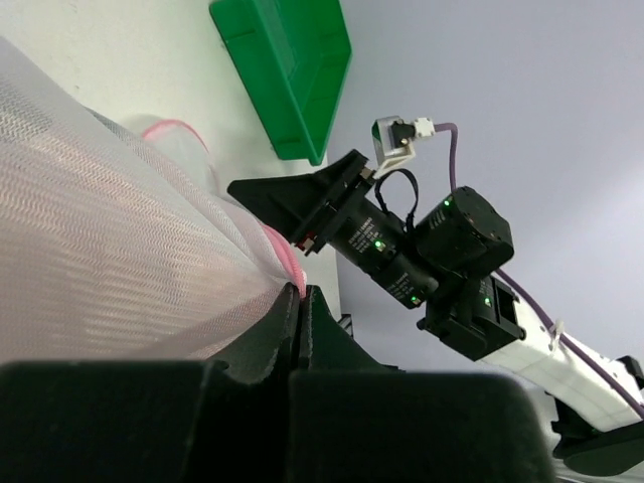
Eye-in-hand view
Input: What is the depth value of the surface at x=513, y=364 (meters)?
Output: 0.390 m
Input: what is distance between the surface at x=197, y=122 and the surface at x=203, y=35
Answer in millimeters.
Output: 103 mm
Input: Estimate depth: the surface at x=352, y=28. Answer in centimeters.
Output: 79.5 cm
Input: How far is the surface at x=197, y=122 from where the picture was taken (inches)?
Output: 16.0 in
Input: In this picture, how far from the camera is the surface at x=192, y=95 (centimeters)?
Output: 40.1 cm
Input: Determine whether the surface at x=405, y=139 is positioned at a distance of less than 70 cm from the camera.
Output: Yes
